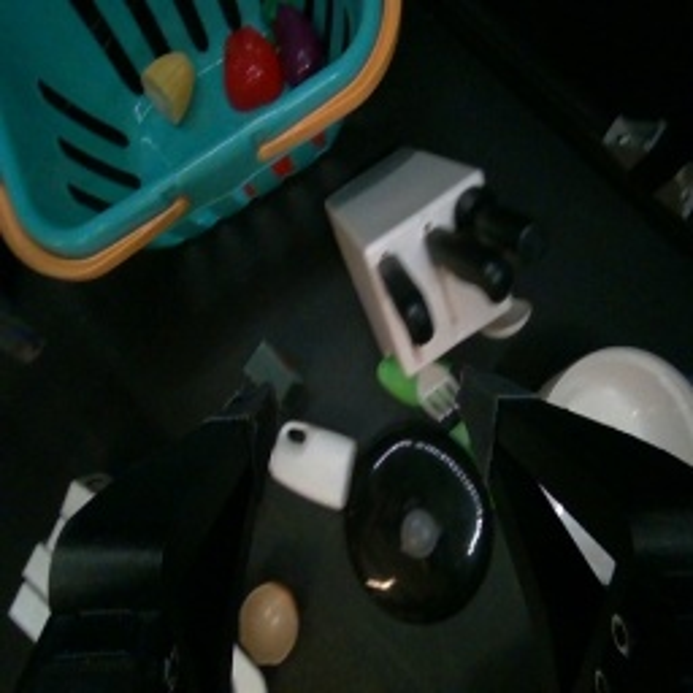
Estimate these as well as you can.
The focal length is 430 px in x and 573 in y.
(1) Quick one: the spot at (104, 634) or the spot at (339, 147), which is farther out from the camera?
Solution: the spot at (339, 147)
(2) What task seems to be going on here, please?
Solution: The gripper seems to be reaching toward toy kitchen items, perhaps to pick one up.
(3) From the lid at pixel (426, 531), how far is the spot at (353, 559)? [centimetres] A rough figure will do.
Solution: 7 centimeters
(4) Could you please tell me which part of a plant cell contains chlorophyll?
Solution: Chlorophyll is contained in the chloroplasts.
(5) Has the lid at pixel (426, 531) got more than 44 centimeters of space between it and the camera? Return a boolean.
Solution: false
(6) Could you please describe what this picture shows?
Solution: A gripper is held over a dark surface with toy kitchen items, including a knife block with black-handled knives, a round black lid, a white bowl, and a teal basket containing play food.
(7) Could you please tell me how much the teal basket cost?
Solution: I can't tell from the photo.
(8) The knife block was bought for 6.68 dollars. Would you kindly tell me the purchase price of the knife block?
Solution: The knife block was bought for 6.68 dollars.
